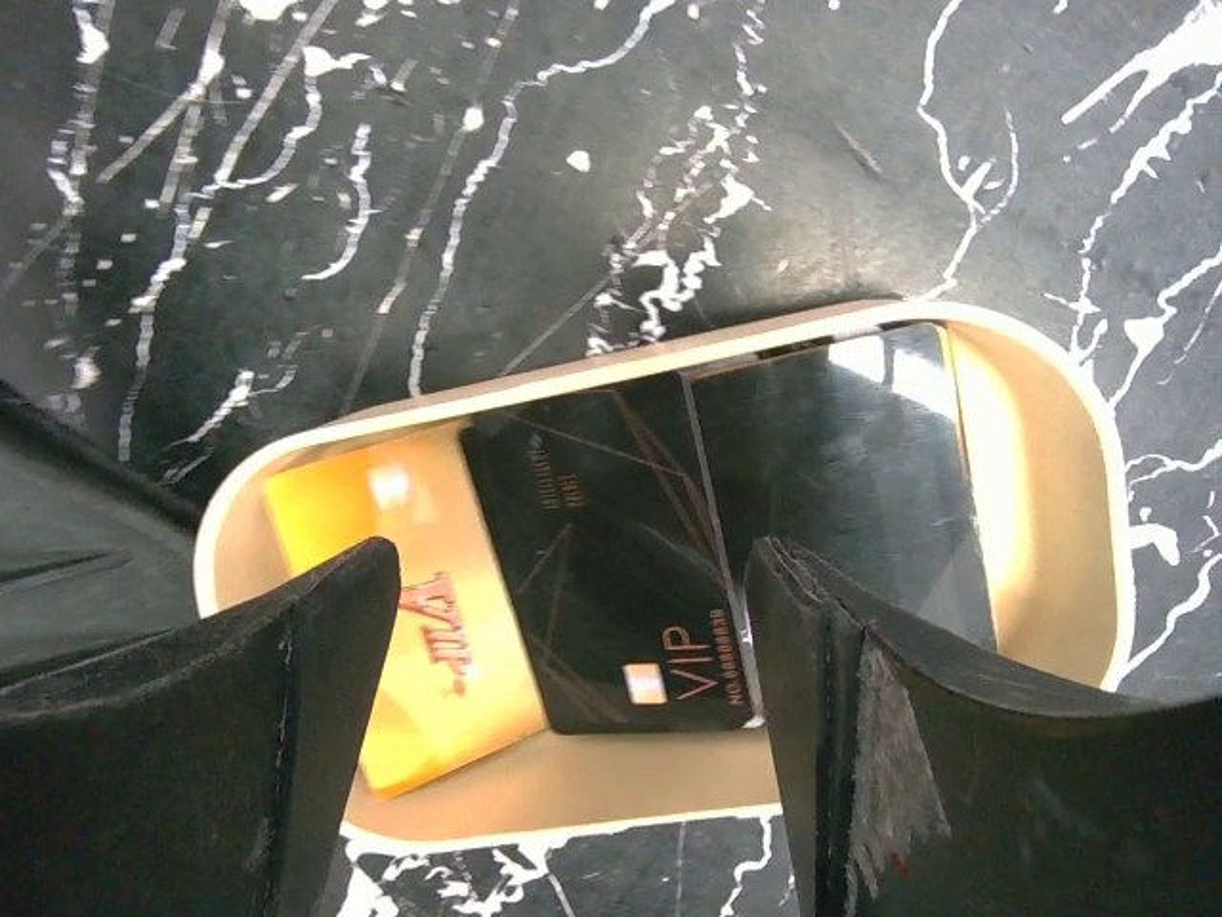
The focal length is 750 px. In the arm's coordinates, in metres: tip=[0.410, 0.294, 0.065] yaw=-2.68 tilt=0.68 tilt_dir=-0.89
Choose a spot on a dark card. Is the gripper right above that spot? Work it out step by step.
Dark card: at (587, 476)
Spot straight below the gripper: (591, 517)
Gap right in the image ≈ -0.002 m
Gap up in the image ≈ 0.010 m
Image right, in the arm's axes = (cos(yaw), sin(yaw)) = (cos(-2.68), sin(-2.68)) = (-0.895, -0.445)
Image up, in the arm's axes = (-sin(yaw), cos(yaw)) = (0.445, -0.895)
Move = gap right · image right + gap up · image up = -0.002 · (-0.895, -0.445) + 0.010 · (0.445, -0.895) = (0.006, -0.008) m
New position = tip + move = (0.410, 0.294) + (0.006, -0.008) = (0.416, 0.286) m
Distance to move = √(0.006² + (-0.008)²) = 0.010 m
Lined up (within 0.02 m)? 0.010 < 0.02, so yes
